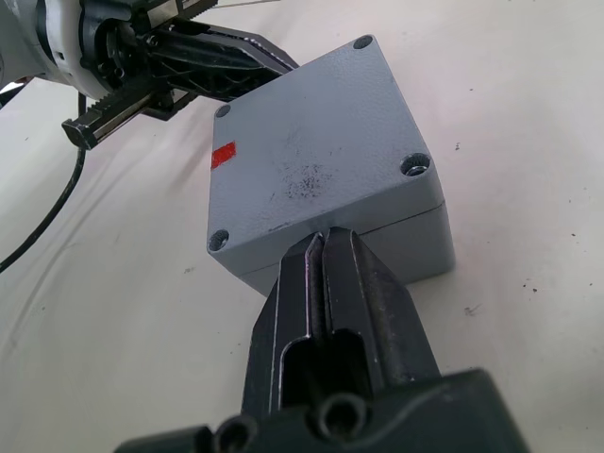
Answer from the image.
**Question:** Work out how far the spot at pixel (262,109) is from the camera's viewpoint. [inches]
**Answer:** About 5.2 inches.

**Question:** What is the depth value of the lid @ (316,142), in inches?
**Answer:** About 4.4 inches.

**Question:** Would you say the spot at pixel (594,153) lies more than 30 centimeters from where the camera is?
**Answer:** No.

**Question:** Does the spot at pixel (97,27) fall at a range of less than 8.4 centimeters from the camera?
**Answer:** No.

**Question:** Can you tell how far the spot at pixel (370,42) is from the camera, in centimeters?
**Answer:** About 12.8 centimeters.

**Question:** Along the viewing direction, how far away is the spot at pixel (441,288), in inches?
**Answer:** About 4.8 inches.

